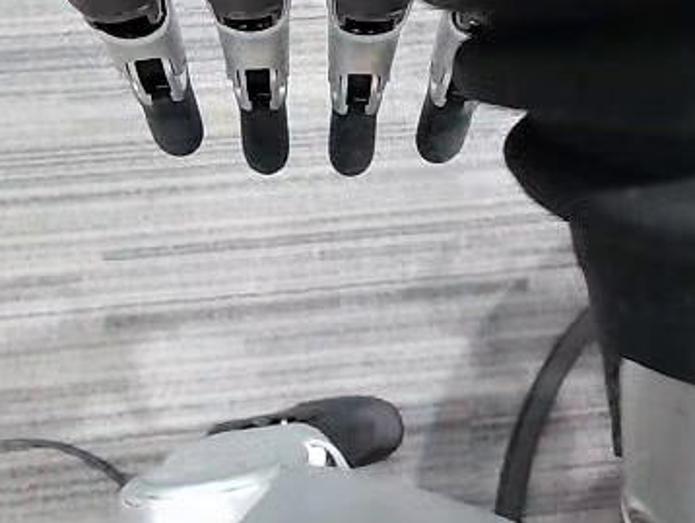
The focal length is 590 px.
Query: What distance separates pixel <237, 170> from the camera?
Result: 61.1 cm
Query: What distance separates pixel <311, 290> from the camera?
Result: 58.8 cm
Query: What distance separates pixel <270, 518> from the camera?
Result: 20.1 cm
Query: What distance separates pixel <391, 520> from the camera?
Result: 16.7 cm
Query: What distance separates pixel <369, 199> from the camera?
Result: 61.4 cm
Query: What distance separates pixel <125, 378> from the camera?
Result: 55.6 cm
